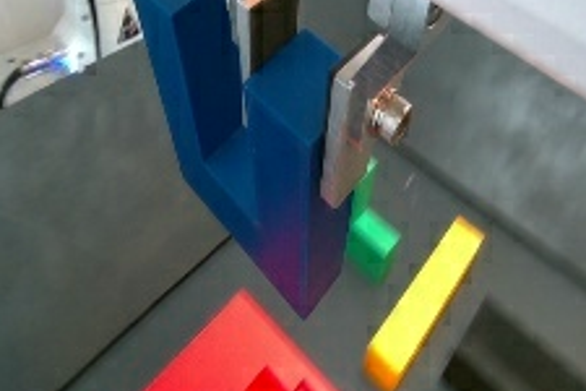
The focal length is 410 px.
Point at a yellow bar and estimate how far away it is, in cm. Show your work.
Location: (399, 340)
Opposite edges: (372, 381), (471, 225)
Apparent size = √((471 − 372)² + (381 − 225)²) = 185 px
Real size ≈ 20.9 cm
Distance from the camera = focal length × real size / apparent size = 410 × 20.9 / 185 = 46.3 cm
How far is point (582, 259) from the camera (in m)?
0.529
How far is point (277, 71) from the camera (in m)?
0.138
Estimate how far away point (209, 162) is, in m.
0.206
